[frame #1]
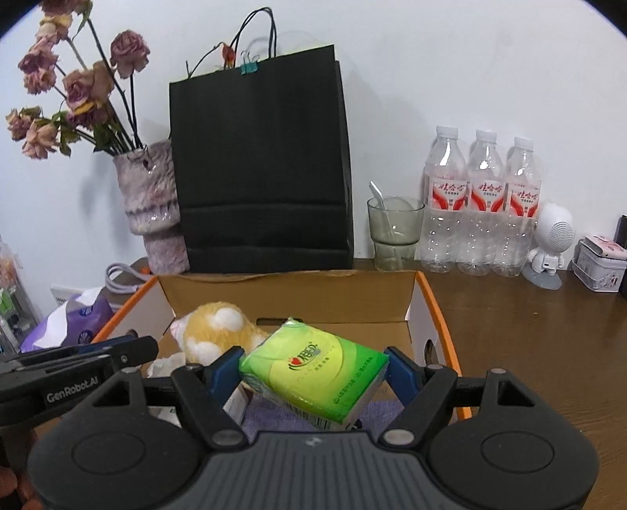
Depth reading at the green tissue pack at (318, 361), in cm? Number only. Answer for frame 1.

12.7

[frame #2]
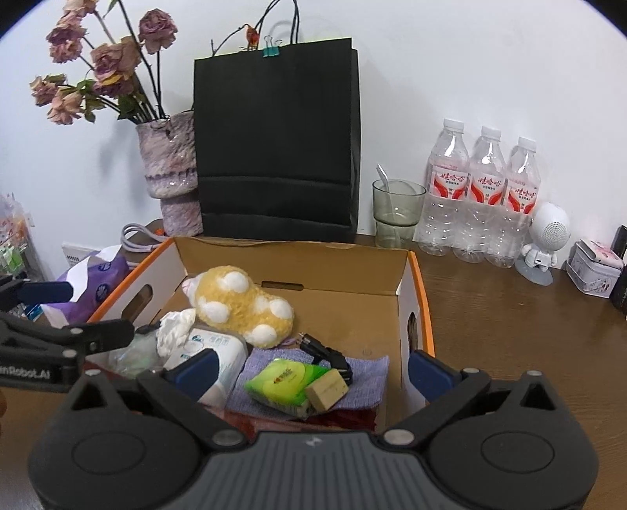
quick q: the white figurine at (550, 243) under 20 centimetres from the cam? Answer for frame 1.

no

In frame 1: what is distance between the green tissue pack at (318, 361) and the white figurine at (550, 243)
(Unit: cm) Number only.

44.4

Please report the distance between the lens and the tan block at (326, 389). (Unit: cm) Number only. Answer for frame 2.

20.6

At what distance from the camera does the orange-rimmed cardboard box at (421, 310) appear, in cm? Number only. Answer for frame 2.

25.5

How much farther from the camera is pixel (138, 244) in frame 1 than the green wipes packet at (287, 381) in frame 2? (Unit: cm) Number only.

38.9

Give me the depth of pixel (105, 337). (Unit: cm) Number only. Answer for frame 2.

13.8

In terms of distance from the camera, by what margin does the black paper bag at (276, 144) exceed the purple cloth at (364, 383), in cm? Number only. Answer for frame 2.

14.4

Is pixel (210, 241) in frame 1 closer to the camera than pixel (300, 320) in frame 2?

no

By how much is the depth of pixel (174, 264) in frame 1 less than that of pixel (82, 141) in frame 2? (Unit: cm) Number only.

10.6

